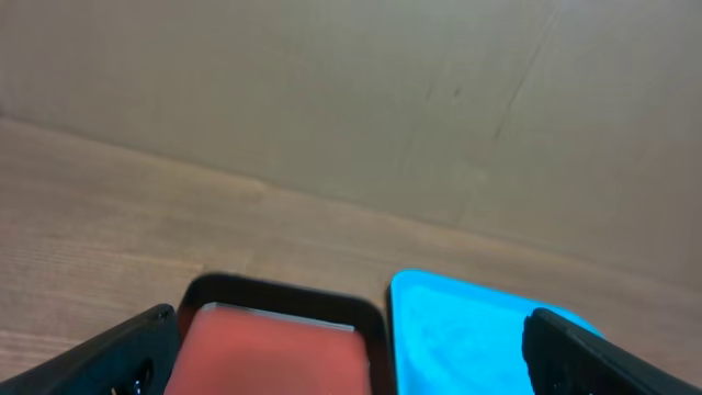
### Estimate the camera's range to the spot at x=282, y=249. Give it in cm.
47.2

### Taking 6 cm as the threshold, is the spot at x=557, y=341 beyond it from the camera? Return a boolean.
true

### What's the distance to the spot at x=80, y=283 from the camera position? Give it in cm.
33.4

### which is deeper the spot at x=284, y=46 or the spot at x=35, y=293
spot at x=284, y=46

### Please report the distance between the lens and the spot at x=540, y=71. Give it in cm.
54.2

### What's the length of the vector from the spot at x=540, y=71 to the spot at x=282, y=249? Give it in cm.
46.6

